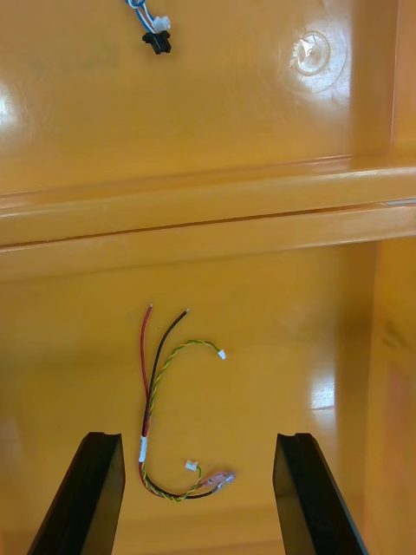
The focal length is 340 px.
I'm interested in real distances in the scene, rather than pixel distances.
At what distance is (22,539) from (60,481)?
0.231ft

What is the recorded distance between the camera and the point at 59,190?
0.201 metres

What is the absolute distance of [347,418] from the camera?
10.19 inches

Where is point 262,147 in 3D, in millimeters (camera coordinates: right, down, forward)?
(36, -75, 198)

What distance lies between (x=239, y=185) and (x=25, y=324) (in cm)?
17.0

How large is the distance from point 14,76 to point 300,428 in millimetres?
297

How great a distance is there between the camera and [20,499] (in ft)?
0.883

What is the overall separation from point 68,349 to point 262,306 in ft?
0.439

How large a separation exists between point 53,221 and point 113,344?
4.41 inches

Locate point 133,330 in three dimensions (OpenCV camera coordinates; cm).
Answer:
(-4.5, 3.6, 23.0)

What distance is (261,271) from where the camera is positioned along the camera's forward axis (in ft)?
0.723

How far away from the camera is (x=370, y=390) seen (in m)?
0.251

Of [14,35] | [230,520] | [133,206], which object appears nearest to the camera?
[133,206]

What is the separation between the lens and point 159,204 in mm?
145

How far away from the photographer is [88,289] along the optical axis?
220mm

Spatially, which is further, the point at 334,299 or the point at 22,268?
the point at 334,299

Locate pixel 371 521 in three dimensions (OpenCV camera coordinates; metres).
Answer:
(0.140, 0.201, 0.278)

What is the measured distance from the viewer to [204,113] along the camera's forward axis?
0.628ft

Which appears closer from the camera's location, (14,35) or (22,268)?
(22,268)

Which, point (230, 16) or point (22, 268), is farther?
point (230, 16)

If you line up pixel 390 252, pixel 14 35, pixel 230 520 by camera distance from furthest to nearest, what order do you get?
pixel 230 520, pixel 390 252, pixel 14 35

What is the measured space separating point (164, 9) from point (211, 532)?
375mm

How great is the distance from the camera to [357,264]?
0.726ft
